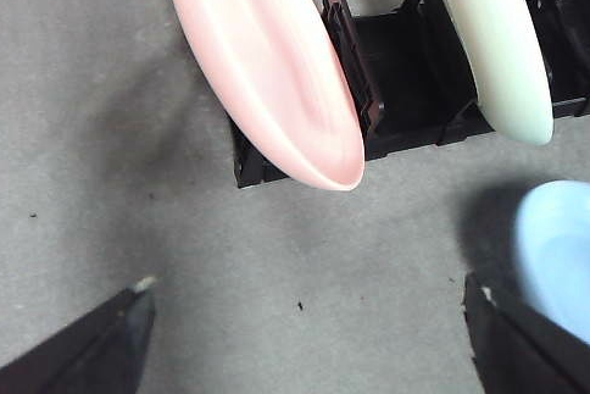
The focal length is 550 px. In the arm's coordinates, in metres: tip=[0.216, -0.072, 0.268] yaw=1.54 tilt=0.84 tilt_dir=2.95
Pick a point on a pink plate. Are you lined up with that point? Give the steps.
Pink plate: pixel (256, 34)
Going straight down, the gripper lands at: (242, 387)
Offset right in the image ≈ -0.009 m (measured parallel to the ground, though from here the point appears right of the landing spot)
Offset up in the image ≈ 0.183 m
Image right, in the arm's axes = (cos(yaw), sin(yaw)) = (cos(1.54), sin(1.54)) = (0.031, 1.000)
Image up, in the arm's axes = (-sin(yaw), cos(yaw)) = (-1.000, 0.031)
Move = offset right × image right + offset up × image up = -0.009 × (0.031, 1.000) + 0.183 × (-1.000, 0.031) = (-0.183, -0.003) m
Target = tip + move = (0.216, -0.072) + (-0.183, -0.003) = (0.033, -0.075) m
Distance to move = √((-0.183)² + (-0.003)²) = 0.183 m
Lined up (within 0.02 m)? 0.183 ≥ 0.02, so no
